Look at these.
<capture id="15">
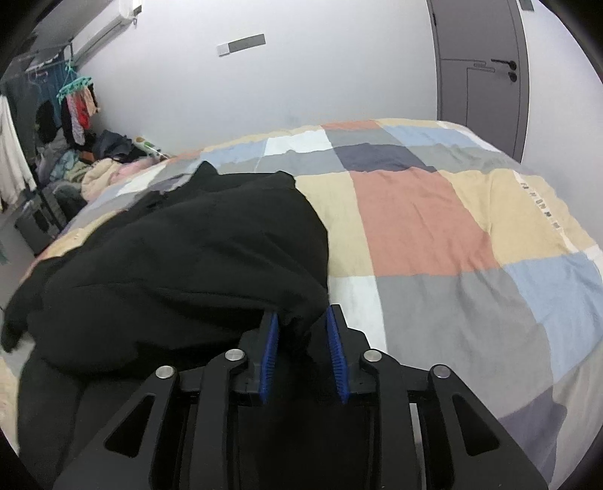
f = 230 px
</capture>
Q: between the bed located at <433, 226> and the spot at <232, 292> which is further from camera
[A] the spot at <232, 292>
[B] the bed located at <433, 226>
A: [B] the bed located at <433, 226>
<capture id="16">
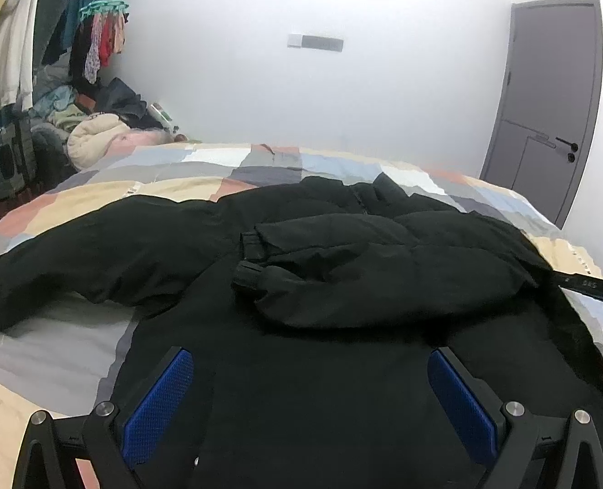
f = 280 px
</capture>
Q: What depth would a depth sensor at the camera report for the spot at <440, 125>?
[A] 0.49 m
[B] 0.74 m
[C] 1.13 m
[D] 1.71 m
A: [D] 1.71 m
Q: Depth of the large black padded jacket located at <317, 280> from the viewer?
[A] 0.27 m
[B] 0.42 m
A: [A] 0.27 m
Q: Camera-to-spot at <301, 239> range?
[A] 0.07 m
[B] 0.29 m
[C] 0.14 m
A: [B] 0.29 m
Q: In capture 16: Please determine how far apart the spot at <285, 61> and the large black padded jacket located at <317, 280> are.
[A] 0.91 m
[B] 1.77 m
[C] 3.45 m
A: [B] 1.77 m
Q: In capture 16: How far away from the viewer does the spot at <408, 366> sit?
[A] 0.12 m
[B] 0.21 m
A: [B] 0.21 m
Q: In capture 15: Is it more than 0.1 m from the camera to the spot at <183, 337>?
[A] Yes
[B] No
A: [A] Yes
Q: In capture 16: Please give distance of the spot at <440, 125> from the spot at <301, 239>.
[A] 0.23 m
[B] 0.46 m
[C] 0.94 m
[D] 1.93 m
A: [D] 1.93 m
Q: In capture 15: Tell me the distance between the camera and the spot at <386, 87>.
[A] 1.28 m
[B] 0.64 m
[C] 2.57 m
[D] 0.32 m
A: [A] 1.28 m
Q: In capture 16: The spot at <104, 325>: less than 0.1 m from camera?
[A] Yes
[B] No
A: [B] No
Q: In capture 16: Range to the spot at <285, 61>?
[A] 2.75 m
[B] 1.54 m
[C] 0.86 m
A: [B] 1.54 m
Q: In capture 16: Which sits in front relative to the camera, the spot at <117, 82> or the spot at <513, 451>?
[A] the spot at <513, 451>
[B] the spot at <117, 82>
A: [A] the spot at <513, 451>
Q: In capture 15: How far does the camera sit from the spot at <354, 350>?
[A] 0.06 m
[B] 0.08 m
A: [B] 0.08 m
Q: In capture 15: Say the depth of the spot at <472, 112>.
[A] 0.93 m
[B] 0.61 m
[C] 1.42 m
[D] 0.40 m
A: [A] 0.93 m
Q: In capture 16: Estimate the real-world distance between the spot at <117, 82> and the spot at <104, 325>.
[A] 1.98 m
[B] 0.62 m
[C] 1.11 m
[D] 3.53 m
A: [A] 1.98 m
